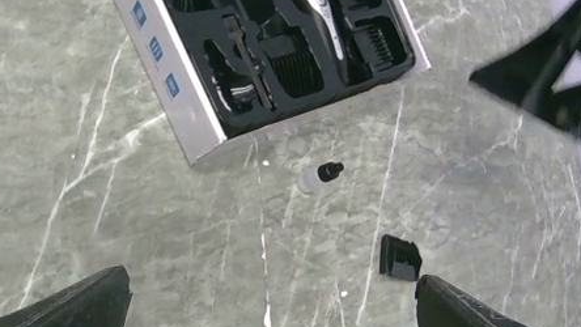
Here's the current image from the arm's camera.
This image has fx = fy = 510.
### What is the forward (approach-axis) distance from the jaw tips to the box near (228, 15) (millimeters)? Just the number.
304

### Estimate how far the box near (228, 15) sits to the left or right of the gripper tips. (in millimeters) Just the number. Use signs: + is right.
-48

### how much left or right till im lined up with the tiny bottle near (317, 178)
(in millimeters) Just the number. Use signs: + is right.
27

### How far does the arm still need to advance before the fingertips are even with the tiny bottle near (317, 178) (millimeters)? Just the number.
265

